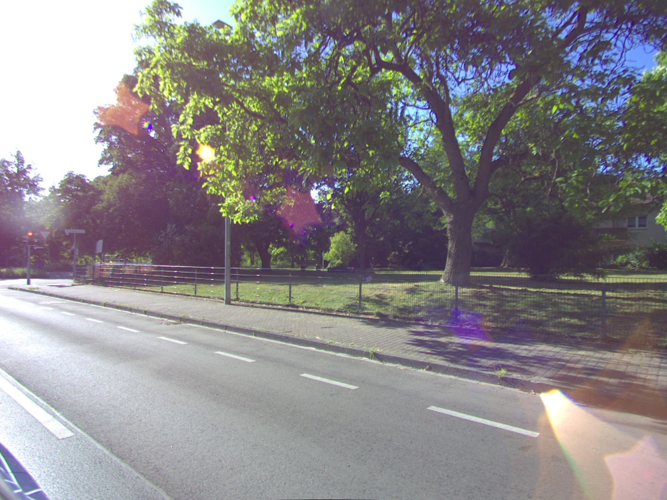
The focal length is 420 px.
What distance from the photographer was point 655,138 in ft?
22.3

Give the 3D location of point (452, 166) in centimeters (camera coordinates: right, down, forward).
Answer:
(356, -243, 1243)

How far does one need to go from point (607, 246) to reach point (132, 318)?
1803cm

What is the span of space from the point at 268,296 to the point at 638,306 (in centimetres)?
994

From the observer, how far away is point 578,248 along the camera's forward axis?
593 inches

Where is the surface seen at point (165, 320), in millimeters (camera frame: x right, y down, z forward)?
(-4477, 1814, 11027)

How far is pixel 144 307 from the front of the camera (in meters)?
13.3

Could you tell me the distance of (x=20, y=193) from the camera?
169 ft

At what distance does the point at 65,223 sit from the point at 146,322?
19.3 metres

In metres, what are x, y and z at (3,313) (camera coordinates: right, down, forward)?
(-9.88, 1.84, 12.37)

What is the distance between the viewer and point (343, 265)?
1219 inches

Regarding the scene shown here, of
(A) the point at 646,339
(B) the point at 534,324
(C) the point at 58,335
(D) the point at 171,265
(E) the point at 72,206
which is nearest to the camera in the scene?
(A) the point at 646,339

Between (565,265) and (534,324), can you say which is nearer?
(534,324)

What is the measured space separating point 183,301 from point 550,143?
12534 millimetres

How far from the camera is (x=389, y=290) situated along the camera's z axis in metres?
12.5

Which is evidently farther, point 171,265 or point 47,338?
point 171,265

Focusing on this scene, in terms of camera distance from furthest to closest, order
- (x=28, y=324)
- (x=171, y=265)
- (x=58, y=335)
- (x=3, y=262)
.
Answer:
(x=3, y=262), (x=171, y=265), (x=28, y=324), (x=58, y=335)

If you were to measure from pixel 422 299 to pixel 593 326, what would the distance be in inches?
164

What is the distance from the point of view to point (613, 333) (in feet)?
24.0

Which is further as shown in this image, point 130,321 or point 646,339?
point 130,321

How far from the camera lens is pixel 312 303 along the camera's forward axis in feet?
38.6

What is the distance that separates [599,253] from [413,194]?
721 cm

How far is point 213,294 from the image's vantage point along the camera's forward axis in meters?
15.8
